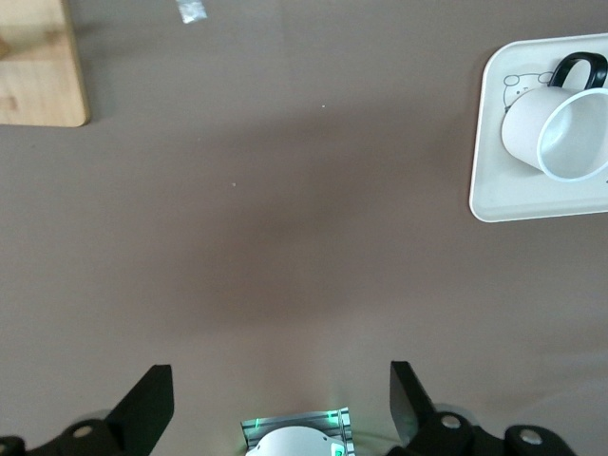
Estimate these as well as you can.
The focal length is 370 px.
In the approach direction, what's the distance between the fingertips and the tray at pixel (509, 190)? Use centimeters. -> 32.9 centimeters from the fingertips.
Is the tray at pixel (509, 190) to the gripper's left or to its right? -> Going by the photo, right.
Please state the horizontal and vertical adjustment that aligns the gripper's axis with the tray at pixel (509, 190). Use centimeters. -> The in-plane displacement from the gripper axis to the tray at pixel (509, 190) amounts to 27.8 centimeters right and 8.9 centimeters up.
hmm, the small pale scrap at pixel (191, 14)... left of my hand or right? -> My answer: left.
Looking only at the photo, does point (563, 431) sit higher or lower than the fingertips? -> Point (563, 431) is lower in the photo.
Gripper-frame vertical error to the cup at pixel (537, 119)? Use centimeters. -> The up/down move of the end effector in its own frame that lines it up with the cup at pixel (537, 119) is 16.2 centimeters up.
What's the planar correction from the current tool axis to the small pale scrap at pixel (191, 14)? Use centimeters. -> It's 11.1 centimeters left and 27.0 centimeters up.
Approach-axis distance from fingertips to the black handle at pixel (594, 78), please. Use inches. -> It's 8.7 inches.
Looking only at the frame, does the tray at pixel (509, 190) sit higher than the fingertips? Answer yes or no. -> Yes.
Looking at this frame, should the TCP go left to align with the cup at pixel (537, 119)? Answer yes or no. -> no
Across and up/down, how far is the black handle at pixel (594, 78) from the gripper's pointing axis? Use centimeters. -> It's 29.8 centimeters right and 19.8 centimeters up in the gripper's frame.
